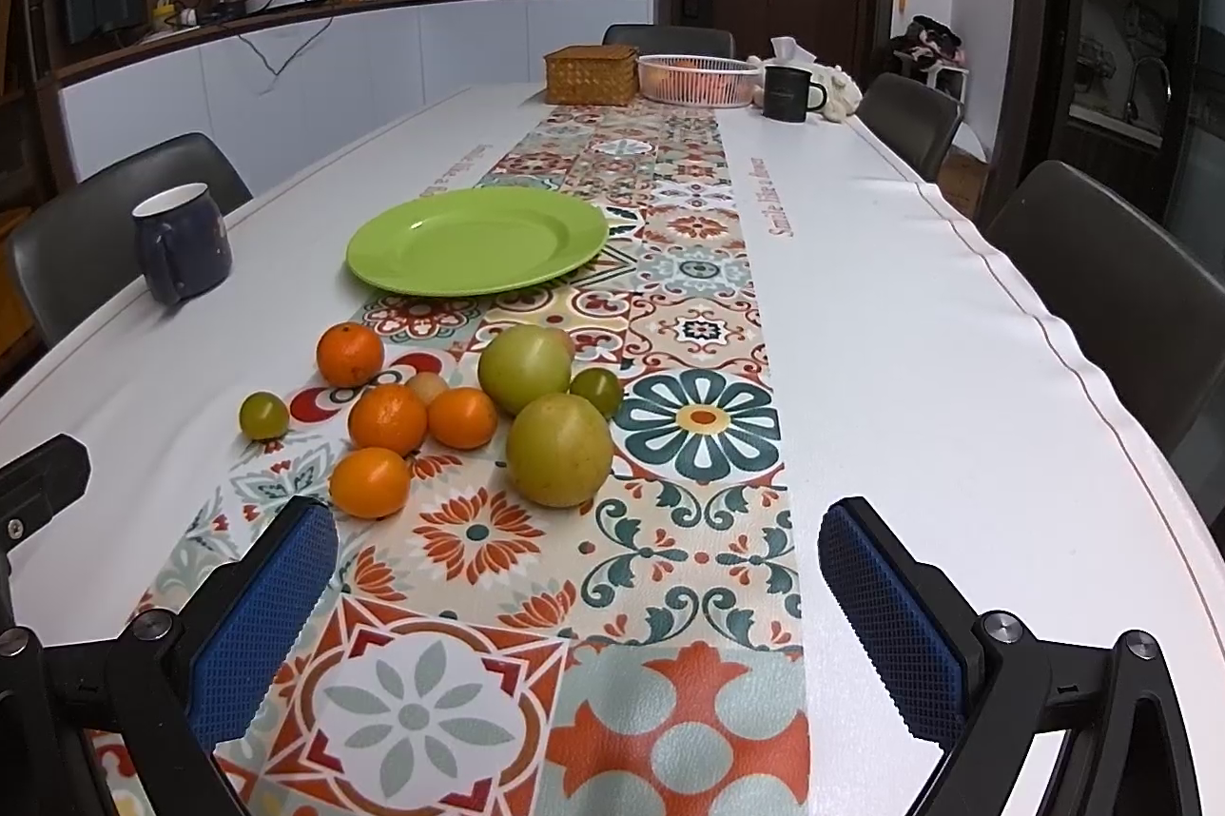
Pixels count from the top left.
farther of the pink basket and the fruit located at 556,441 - The pink basket.
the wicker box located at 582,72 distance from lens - 1.02 m.
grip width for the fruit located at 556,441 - 0.05 m.
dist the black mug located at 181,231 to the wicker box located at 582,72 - 0.80 m.
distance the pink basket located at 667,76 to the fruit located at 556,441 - 0.96 m.
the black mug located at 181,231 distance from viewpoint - 0.41 m.
